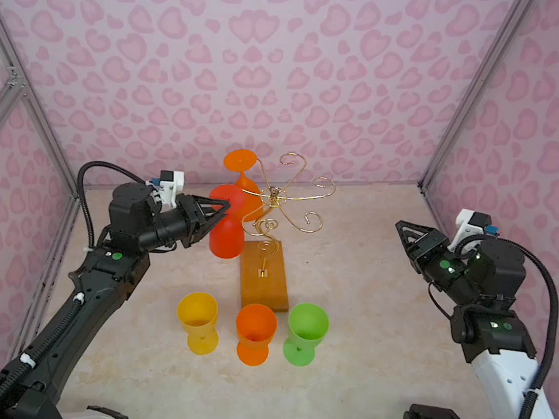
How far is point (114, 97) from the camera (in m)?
1.018
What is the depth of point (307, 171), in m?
1.236
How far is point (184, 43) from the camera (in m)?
0.914
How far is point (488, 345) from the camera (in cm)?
50.2
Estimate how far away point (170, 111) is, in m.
1.056
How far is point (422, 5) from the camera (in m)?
0.850
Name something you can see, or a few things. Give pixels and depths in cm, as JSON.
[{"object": "yellow wine glass", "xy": [198, 311], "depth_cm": 83.3}, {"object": "gold wire glass rack", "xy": [276, 196], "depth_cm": 76.5}]
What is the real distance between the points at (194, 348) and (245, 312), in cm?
20.2
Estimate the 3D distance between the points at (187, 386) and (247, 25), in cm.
85.7
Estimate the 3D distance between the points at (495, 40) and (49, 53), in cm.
109.4
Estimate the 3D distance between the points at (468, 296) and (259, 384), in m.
0.474
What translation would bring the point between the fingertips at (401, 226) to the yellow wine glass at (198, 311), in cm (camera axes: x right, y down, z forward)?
-41.2, 19.4, 10.1
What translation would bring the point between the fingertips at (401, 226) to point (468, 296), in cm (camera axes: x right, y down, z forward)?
3.4, 10.5, -15.3
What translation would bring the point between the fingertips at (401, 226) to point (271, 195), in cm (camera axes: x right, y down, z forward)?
-25.4, -6.3, 3.3
